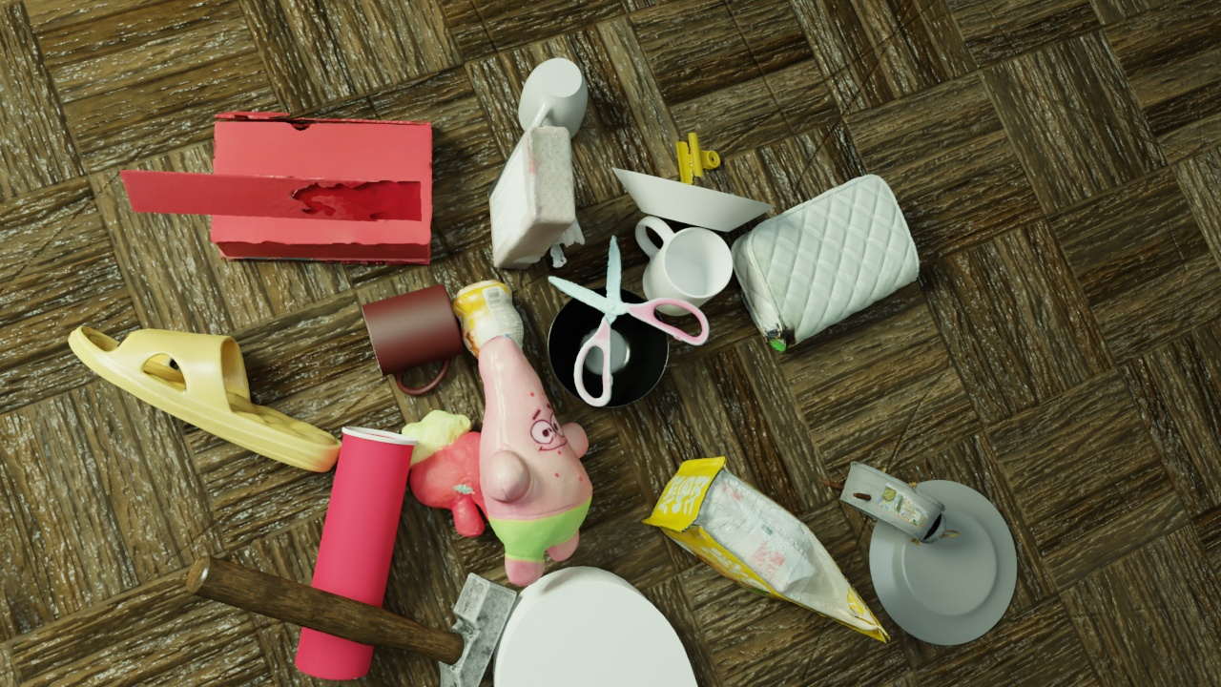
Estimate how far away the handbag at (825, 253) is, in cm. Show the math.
Edges: (744, 301), (906, 220)
Actual span ≈ 20.0 cm
Span in pixels = √((906 - 744)² + (301 - 220)²) = 181 px
Focal length ≈ 880 px
Depth = focal length · actual span / span in pixels = 880 · 20.0 / 181 = 97.2 cm
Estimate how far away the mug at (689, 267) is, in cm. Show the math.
Edges: (643, 273), (732, 273)
Actual span ≈ 9.4 cm
Span in pixels = 732 - 643 = 89 px
Depth = focal length · actual span / span in pixels = 880 · 9.4 / 89 = 92.9 cm
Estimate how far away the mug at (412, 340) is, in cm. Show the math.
Edges: (398, 295), (426, 393)
Actual span ≈ 10.3 cm
Span in pixels = √((426 - 398)² + (393 - 295)²) = 102 px
Depth = focal length · actual span / span in pixels = 880 · 10.3 / 102 = 88.9 cm
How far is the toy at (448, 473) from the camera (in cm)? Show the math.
Edges: (454, 413), (464, 536)
Actual span ≈ 12.3 cm
Span in pixels = √((464 - 454)² + (536 - 413)²) = 123 px
Depth = focal length · actual span / span in pixels = 880 · 12.3 / 123 = 88.0 cm
